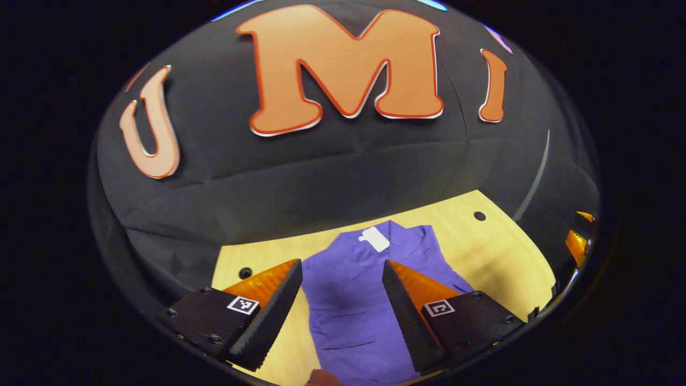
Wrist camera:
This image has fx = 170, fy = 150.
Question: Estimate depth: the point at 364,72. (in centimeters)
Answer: 20.3

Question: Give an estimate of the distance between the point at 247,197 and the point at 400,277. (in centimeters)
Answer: 37.9

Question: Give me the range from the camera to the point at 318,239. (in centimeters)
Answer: 53.8

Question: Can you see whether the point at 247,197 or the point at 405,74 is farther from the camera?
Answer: point at 247,197

